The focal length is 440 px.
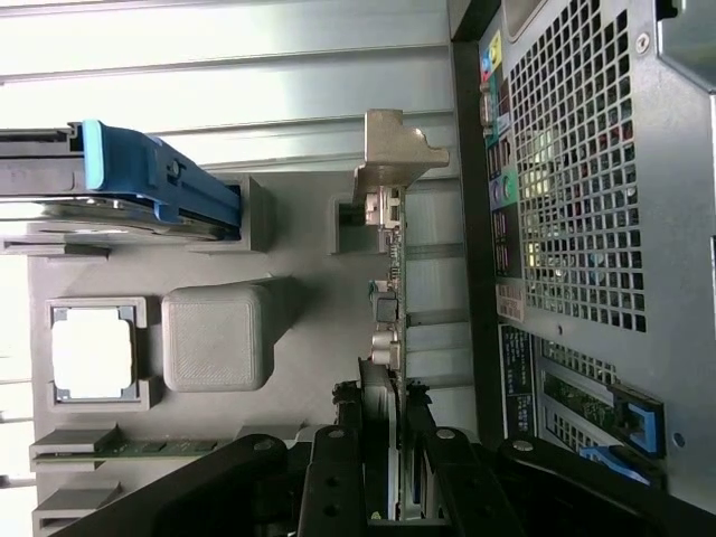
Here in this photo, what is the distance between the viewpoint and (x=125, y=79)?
0.26 meters

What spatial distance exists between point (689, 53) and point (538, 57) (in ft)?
0.25

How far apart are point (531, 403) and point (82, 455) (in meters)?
0.25

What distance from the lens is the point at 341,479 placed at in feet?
0.28

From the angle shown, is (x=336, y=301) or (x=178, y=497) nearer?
(x=178, y=497)

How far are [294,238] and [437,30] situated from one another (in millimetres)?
150

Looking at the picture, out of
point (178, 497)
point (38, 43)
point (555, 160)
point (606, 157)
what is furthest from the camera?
point (38, 43)

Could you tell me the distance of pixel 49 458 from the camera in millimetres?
235

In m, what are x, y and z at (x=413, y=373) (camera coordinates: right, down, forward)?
(0.034, 0.060, 0.268)

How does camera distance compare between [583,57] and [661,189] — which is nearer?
[661,189]

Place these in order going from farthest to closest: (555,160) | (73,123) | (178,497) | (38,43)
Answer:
(38,43) > (555,160) > (73,123) > (178,497)

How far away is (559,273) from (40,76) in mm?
309

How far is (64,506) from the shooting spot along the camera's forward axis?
24.1 centimetres

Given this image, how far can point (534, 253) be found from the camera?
197 mm

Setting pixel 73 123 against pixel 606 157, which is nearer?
pixel 73 123

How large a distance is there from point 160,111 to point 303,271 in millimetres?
129

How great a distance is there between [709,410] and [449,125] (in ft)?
0.66

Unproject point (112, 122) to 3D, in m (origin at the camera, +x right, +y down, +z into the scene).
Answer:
(-0.147, -0.091, 0.263)

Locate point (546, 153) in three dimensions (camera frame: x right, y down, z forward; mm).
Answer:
(77, -49, 177)

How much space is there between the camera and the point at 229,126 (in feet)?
0.86

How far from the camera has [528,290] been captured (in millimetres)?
208

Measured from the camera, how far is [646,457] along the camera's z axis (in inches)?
4.98

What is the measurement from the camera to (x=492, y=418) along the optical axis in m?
0.25
